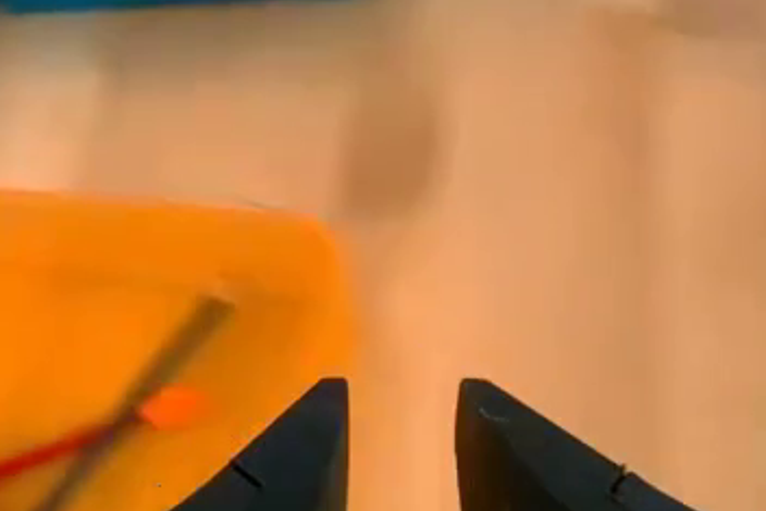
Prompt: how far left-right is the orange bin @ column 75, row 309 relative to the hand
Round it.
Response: left by 14 cm

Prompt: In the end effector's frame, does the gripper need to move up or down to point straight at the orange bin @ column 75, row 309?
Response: down

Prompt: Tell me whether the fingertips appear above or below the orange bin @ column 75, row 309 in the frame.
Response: below

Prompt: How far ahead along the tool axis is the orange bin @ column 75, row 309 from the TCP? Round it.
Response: ~21 cm

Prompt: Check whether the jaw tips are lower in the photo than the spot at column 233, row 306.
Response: yes

